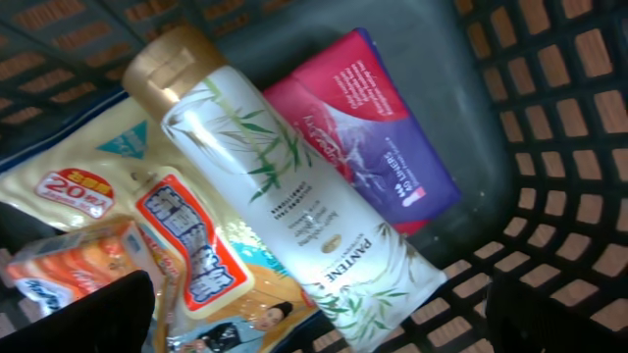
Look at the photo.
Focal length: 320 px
Compute the x-y correction (end-effector frame, no approach) needed to point the gripper at the pink-and-purple soft packet located at [378, 137]. Use m. Leave out the unit. Positive means left and up.
(-0.039, 0.008)
Compute the x-y correction (end-effector frame, no approach) needed to point the gripper at the gold cap located at [174, 71]. Use m. Leave out the unit. Use signs: + is left and up.
(0.063, 0.052)
What's the distance from the claw tips to the yellow printed foil bag located at [118, 168]? Use m. Leave out the unit.
0.159
Is the pink-and-purple soft packet located at [378, 137] beyond where the jaws end up after a 0.2 m advance along their pointing direction? True or false?
False
